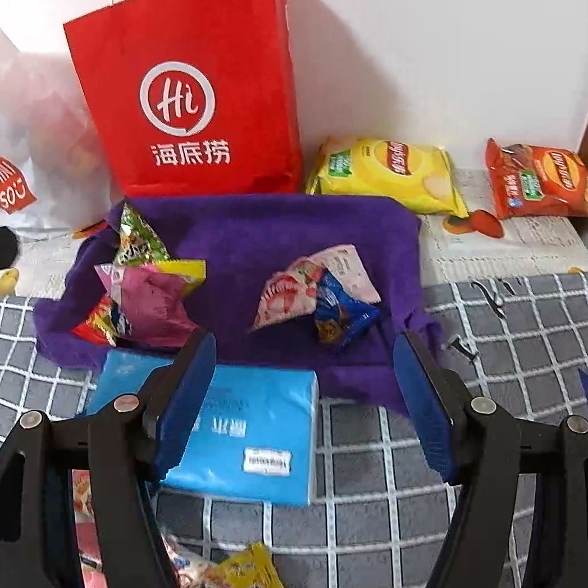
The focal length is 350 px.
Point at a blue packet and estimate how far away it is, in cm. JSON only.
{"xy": [343, 317], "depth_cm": 27.5}
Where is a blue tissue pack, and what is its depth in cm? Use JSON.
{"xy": [249, 446], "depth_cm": 17.3}
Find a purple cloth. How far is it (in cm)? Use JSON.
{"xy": [246, 236], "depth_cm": 37.6}
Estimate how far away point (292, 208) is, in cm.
37.7
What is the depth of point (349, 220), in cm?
36.7
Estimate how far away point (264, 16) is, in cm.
24.3
